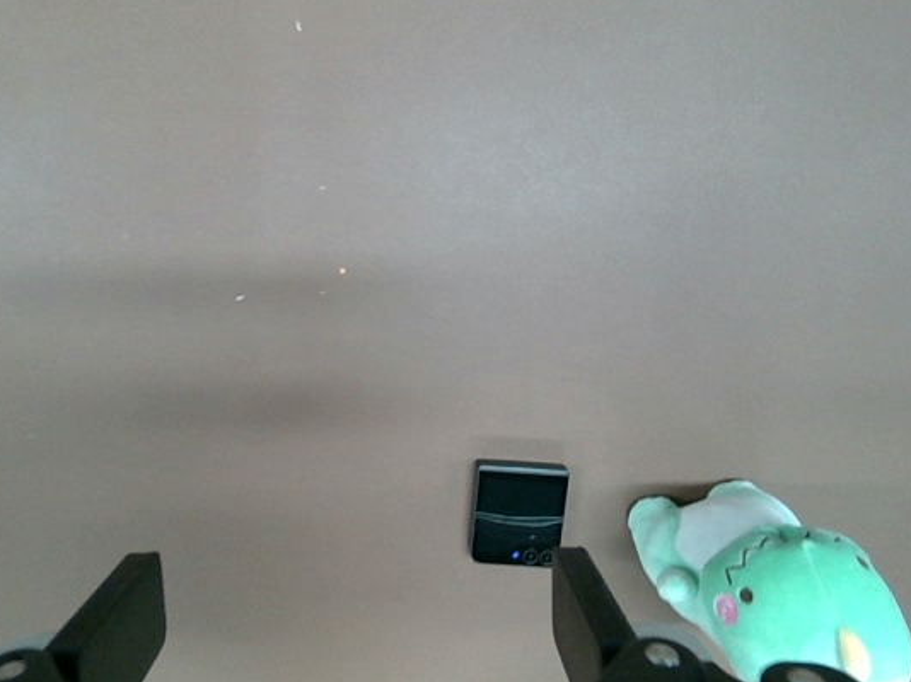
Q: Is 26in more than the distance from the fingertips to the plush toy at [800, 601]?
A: Yes
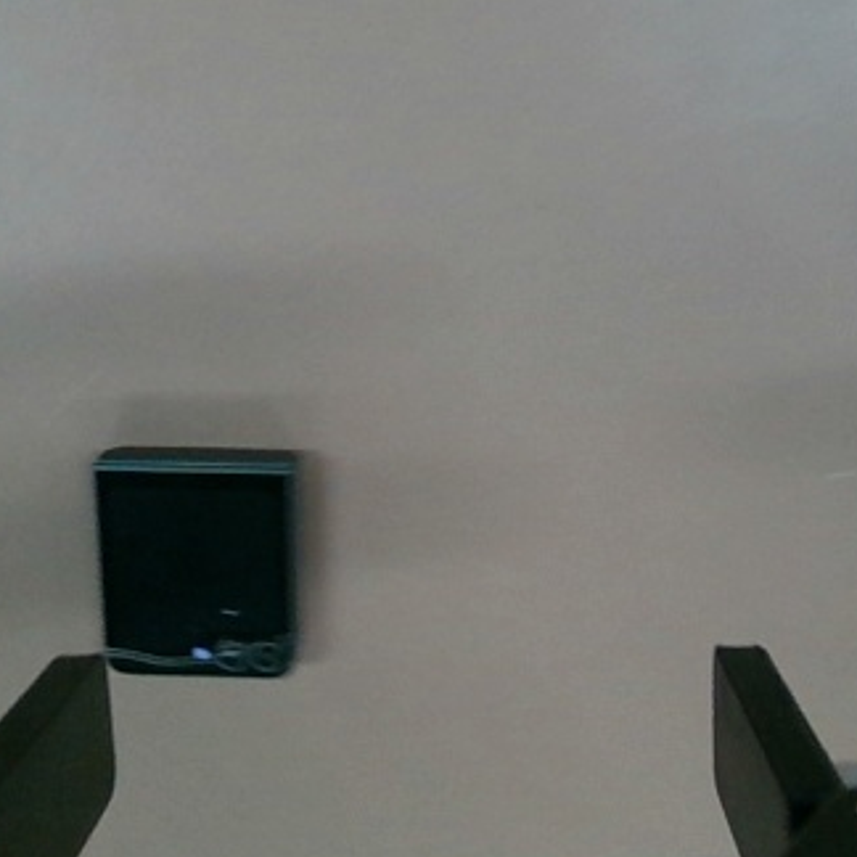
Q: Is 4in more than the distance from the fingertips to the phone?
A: No
